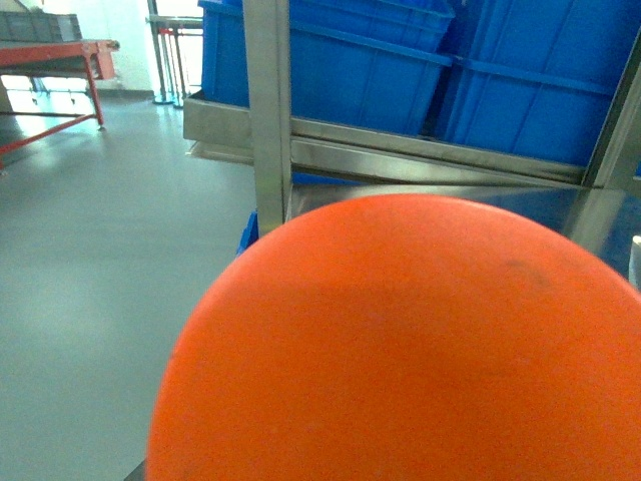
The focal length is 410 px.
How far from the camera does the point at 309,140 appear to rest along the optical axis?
706mm

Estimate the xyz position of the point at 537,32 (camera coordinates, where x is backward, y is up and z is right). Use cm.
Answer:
(-68.5, 37.4, 36.4)

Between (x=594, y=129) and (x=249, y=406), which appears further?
(x=594, y=129)

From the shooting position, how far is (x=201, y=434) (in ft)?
0.192

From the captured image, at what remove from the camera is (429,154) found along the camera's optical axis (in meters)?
0.752

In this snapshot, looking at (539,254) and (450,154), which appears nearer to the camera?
(539,254)

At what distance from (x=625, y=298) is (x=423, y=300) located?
0.035m

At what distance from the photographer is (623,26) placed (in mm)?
677

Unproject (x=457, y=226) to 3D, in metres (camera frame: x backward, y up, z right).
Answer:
(-0.078, 0.004, 0.025)

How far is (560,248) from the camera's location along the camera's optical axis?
7.5 centimetres

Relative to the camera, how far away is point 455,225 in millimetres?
78

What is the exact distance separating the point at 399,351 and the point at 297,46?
30.87 inches

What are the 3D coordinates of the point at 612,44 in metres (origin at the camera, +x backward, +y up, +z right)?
(-0.691, 0.356, 0.498)

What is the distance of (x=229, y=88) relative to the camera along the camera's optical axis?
75.7cm

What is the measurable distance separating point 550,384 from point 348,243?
0.129 feet

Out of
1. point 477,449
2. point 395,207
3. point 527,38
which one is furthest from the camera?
point 527,38

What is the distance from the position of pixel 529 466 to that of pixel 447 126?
0.813 meters

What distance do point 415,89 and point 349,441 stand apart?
2.670ft

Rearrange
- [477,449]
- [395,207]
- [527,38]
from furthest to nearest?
1. [527,38]
2. [395,207]
3. [477,449]

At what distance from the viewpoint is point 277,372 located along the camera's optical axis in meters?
0.061

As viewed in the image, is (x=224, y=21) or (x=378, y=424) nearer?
(x=378, y=424)

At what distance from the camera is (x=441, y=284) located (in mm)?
68

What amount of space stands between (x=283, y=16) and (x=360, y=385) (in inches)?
25.27
